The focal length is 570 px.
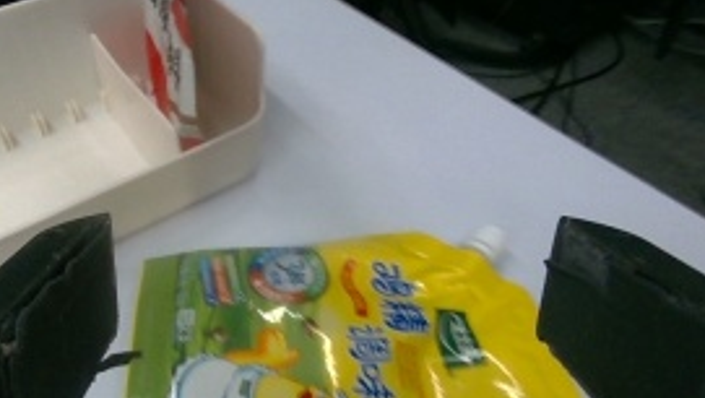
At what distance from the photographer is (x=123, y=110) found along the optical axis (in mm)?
365

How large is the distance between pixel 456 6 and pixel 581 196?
1255 millimetres

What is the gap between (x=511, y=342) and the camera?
10.97 inches

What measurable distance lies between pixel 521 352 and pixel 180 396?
0.158 meters

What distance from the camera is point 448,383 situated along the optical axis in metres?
0.259

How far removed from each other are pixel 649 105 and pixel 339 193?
4.649 ft

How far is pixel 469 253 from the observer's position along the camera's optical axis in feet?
1.026

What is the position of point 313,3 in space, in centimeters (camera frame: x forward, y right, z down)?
(53.0, -3.8, -18.0)

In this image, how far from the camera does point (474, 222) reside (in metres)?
0.351

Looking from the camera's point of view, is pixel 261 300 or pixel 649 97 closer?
pixel 261 300

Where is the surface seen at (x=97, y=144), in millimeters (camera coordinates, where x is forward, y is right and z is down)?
(372, -176, -38)

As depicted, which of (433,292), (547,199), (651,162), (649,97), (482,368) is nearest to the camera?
(482,368)

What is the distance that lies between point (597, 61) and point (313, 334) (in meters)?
1.632

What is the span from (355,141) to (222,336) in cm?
18.4

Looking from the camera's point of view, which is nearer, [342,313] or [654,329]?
[654,329]

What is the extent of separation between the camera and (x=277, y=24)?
501mm

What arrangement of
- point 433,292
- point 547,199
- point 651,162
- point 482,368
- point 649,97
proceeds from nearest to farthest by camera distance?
point 482,368 → point 433,292 → point 547,199 → point 651,162 → point 649,97

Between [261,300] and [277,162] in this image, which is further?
[277,162]

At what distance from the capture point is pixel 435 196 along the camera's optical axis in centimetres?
36.4

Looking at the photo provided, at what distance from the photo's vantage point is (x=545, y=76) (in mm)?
1609

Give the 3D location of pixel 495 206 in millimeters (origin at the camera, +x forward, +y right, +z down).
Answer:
(362, 86, 5)

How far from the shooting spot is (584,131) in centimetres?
145.1

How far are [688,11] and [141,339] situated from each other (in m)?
1.592
